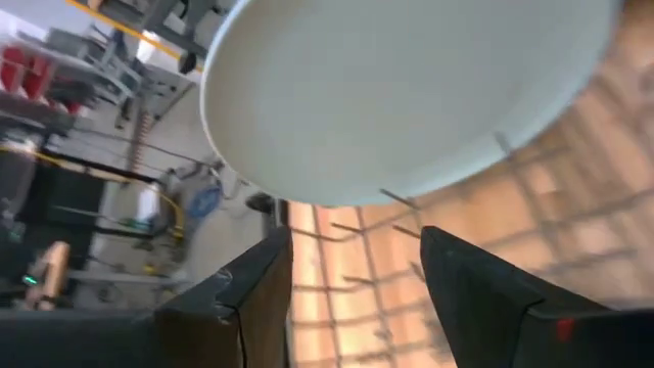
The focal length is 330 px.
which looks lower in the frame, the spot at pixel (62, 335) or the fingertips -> the spot at pixel (62, 335)
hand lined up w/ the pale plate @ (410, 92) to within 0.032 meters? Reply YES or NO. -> NO
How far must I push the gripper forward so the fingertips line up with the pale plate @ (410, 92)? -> ~13.9 centimeters
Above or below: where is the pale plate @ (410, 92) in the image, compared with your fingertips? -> above
